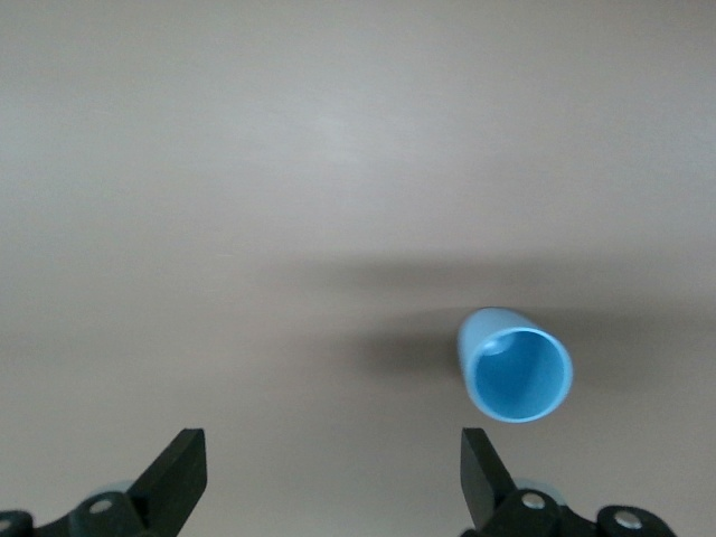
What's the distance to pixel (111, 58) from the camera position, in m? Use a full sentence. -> In camera coordinates, pixel (111, 58) has a depth of 0.401m.
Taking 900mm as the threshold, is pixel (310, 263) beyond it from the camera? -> no
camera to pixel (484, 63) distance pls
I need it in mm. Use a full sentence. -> The distance between the lens and pixel (484, 63) is 385mm.
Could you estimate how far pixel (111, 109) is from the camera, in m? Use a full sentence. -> From the viewpoint of this photo, pixel (111, 109) is 0.411m away.
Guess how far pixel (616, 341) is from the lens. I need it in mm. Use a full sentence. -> Seen from the camera, pixel (616, 341) lies at a depth of 429mm.
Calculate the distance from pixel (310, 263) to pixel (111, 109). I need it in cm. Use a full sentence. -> A straight line from pixel (310, 263) to pixel (111, 109) would be 24.0cm long.
